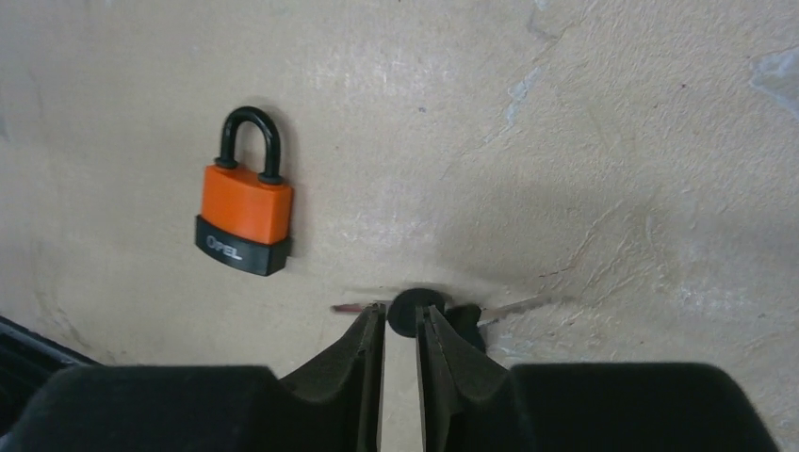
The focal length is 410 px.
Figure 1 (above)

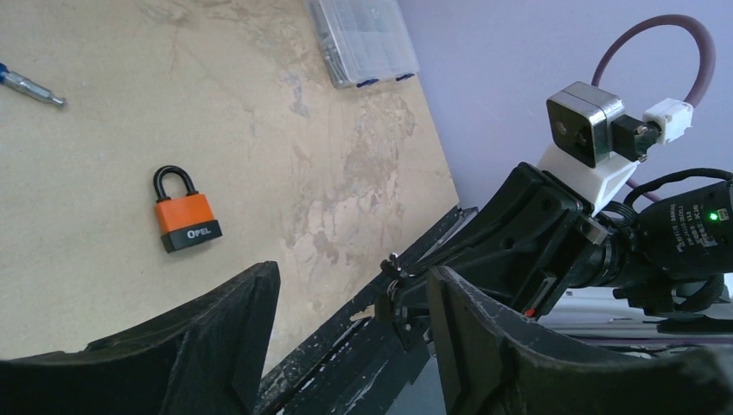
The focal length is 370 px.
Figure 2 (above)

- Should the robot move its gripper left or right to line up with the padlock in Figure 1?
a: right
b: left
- b
